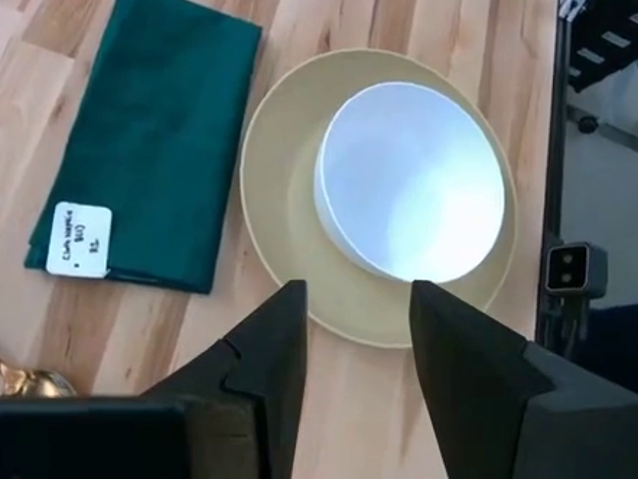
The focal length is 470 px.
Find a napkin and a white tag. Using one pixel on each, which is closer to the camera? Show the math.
Napkin: at (146, 166), depth ≈ 34.4 cm
White tag: at (80, 240), depth ≈ 31.1 cm
Compare the depths: 31.1 < 34.4
Answer: white tag
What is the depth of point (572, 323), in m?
0.433
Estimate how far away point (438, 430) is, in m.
0.089
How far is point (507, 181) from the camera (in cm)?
43.9
